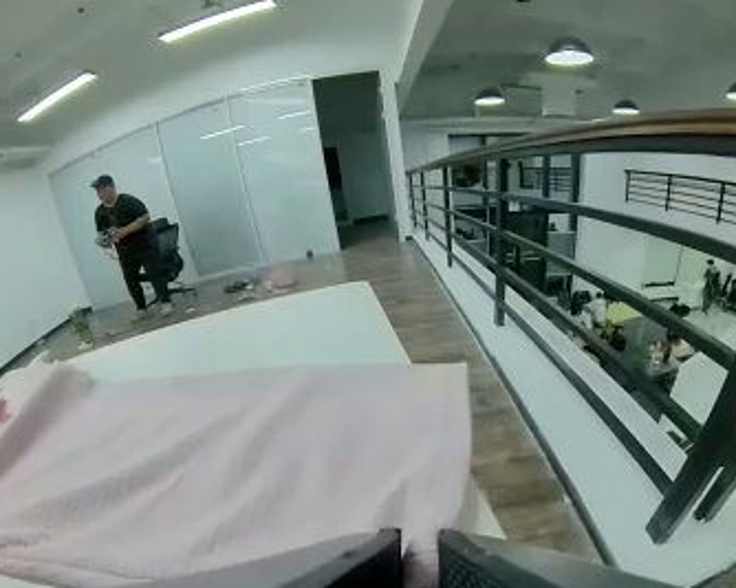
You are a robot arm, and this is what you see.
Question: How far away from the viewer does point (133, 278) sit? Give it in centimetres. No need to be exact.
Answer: about 358 cm

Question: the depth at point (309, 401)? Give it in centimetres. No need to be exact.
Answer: about 19 cm

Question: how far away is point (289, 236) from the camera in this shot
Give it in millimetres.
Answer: about 4756 mm

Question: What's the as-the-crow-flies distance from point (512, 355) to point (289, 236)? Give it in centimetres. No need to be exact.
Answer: about 394 cm

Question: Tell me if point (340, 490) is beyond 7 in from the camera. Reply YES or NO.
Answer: NO

